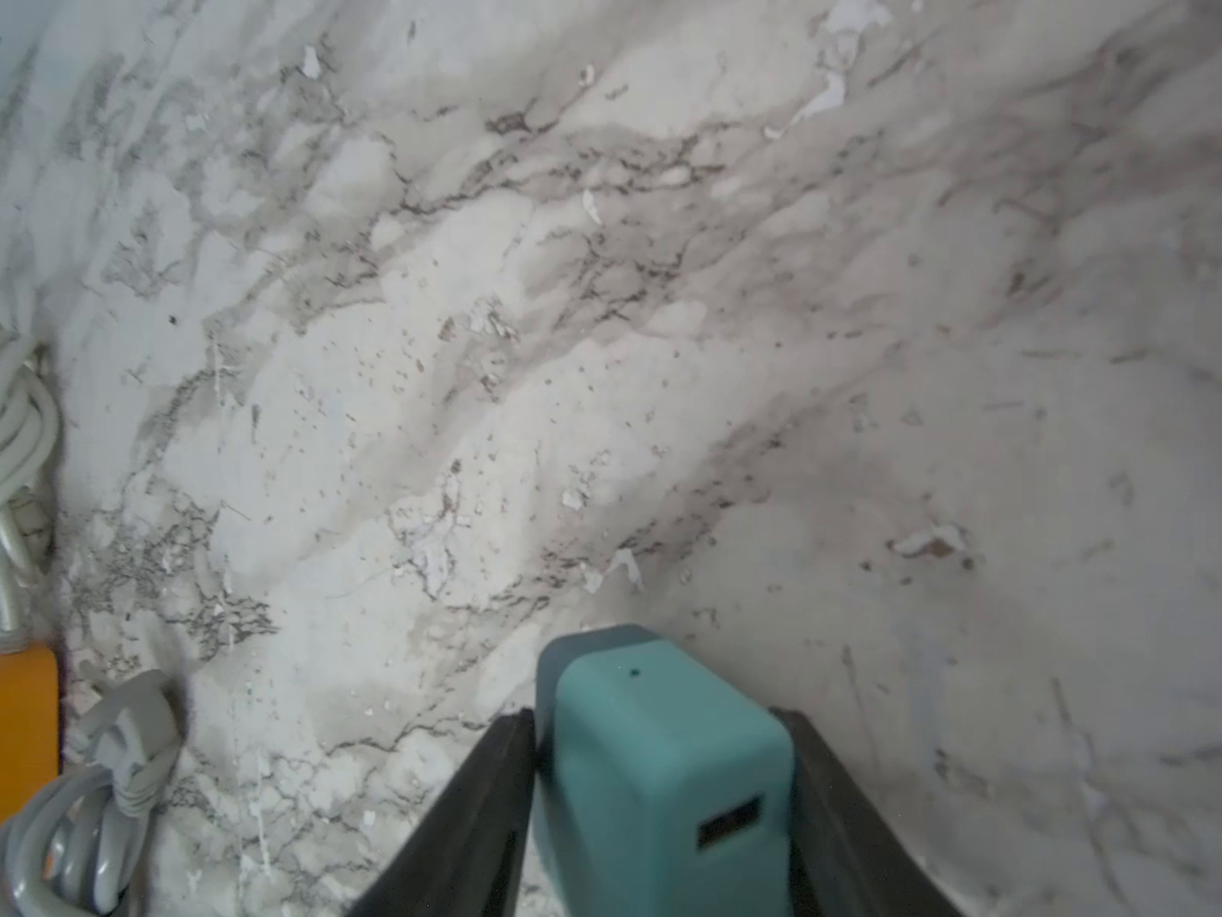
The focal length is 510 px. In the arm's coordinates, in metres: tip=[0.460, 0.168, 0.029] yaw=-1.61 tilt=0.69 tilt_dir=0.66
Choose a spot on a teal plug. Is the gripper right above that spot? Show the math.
Teal plug: pixel (660, 779)
Going straight down, the gripper lands at: (639, 748)
Offset right in the image ≈ 0.017 m
Offset up in the image ≈ 0.010 m (measured in the arm's xy plane; from this camera angle, the point appears below the landing spot)
Image right, in the arm's axes = (cos(yaw), sin(yaw)) = (cos(-1.61), sin(-1.61)) = (-0.039, -0.999)
Image up, in the arm's axes = (-sin(yaw), cos(yaw)) = (0.999, -0.039)
Move = offset right · image right + offset up · image up = 0.017 · (-0.039, -0.999) + 0.010 · (0.999, -0.039) = (0.009, -0.017) m
New position = tip + move = (0.460, 0.168) + (0.009, -0.017) = (0.469, 0.151) m
Length of the move = √(0.009² + (-0.017)²) = 0.019 m
Lined up (within 0.02 m)? 0.019 < 0.02, so yes
